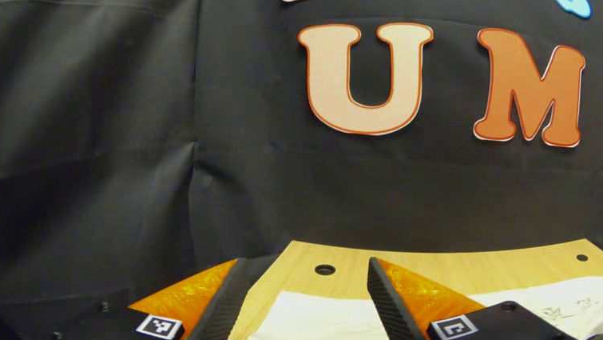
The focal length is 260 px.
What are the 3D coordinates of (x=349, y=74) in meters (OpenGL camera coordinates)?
(0.126, 0.285, -0.621)

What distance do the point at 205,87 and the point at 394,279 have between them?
30.18 inches

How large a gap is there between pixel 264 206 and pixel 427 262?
1.669 feet

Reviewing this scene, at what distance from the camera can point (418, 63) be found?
0.546 metres

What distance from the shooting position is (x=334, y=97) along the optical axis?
641mm

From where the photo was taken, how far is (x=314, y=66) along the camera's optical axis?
637 mm

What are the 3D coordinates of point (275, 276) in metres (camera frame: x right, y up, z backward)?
(-0.059, -0.267, -0.519)

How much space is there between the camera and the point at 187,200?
2.321 feet

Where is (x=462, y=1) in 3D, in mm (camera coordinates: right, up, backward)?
(430, 501, -436)

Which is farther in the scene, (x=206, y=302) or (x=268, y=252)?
(x=268, y=252)

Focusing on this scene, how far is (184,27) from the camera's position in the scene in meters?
0.619

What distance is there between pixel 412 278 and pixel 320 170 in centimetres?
61.6

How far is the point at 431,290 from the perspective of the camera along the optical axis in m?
0.093

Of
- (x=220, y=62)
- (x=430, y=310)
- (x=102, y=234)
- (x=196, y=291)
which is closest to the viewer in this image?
(x=430, y=310)

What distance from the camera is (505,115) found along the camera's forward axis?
484 millimetres

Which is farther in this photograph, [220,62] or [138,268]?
[220,62]

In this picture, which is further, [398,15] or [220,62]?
[220,62]

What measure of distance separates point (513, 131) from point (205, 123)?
87.2 cm

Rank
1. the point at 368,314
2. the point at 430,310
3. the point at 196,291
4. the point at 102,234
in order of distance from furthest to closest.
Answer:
1. the point at 102,234
2. the point at 368,314
3. the point at 196,291
4. the point at 430,310

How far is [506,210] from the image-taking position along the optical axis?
55.9cm

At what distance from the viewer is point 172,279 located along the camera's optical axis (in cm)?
65.1

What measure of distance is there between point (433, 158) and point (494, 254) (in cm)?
38.6

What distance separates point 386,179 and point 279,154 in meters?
0.323
